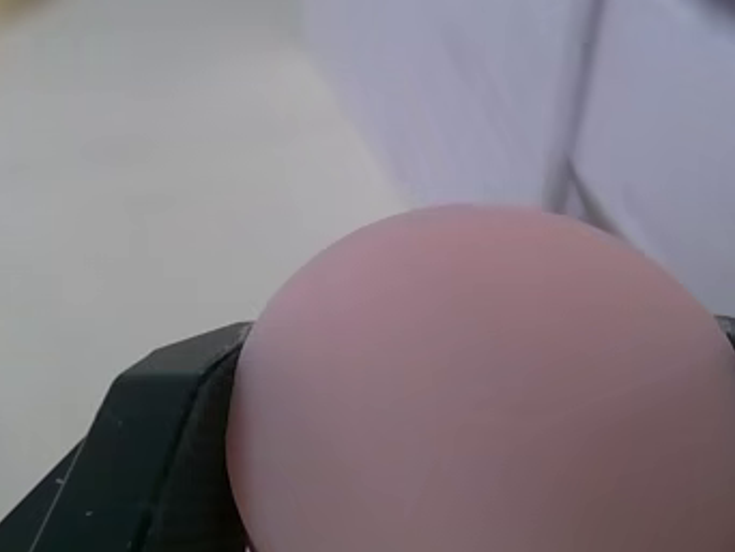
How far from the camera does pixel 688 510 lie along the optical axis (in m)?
0.07

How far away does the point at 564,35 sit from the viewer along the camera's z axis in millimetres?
173

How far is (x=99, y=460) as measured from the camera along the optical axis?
6.8cm

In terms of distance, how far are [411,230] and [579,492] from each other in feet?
0.12

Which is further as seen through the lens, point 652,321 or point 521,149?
point 521,149

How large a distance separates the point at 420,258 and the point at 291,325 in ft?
0.05

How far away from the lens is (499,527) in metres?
0.07

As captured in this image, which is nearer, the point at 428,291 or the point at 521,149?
the point at 428,291

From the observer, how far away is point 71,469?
0.222 feet

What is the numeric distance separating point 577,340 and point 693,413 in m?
0.01

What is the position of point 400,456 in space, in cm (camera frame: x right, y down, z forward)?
(0.3, 1.7, 7.8)

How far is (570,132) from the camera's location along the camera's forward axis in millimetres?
188

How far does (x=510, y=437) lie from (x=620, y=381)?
13 millimetres

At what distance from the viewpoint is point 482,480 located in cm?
7.6

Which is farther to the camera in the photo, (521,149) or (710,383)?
(521,149)

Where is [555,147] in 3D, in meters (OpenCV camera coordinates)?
(0.043, -0.029, 0.191)

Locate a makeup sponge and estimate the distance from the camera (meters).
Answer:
(495, 452), 0.078 meters

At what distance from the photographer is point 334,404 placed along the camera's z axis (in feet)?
0.27
